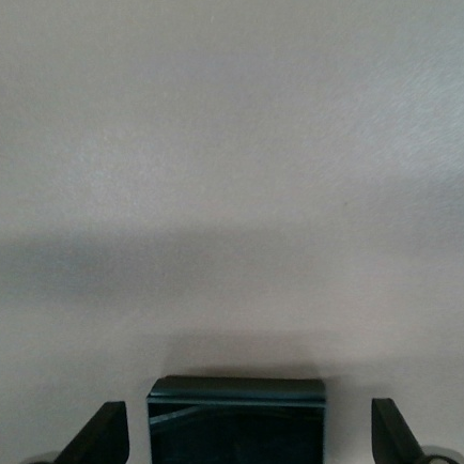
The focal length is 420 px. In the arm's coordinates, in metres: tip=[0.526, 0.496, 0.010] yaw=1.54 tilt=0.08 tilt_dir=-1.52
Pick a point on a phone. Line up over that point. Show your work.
Phone: pixel (237, 442)
Where the gripper would land: (250, 407)
Offset right in the image ~ -0.005 m
Offset up in the image ~ -0.012 m
Image right, in the arm's axes = (cos(yaw), sin(yaw)) = (cos(1.54), sin(1.54)) = (0.031, 1.000)
Image up, in the arm's axes = (-sin(yaw), cos(yaw)) = (-1.000, 0.031)
Move = offset right * image right + offset up * image up = -0.005 * (0.031, 1.000) + (-0.012) * (-1.000, 0.031) = (0.012, -0.005) m
Target = tip + move = (0.526, 0.496) + (0.012, -0.005) = (0.538, 0.491) m
Distance to move = sqrt(0.012**2 + (-0.005)**2) = 0.013 m
Lined up already (within 0.02 m)? 0.013 < 0.02, so yes
